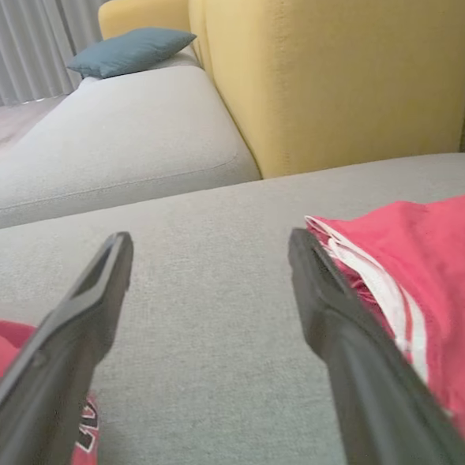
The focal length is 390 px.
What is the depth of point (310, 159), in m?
0.61
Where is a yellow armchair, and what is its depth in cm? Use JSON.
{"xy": [329, 20], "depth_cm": 51.0}
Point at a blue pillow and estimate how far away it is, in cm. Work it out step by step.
Pixel: (122, 55)
Opposite edges: (77, 71), (188, 32)
Span in the image = sqrt((188 - 77)^2 + (71 - 32)^2) = 118 px
Physical span: about 53.8 cm
Depth = focal length * physical span / span in the image = 390 * 53.8 / 118 = 177.8 cm
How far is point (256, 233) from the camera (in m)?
0.37
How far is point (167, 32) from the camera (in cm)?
177.3
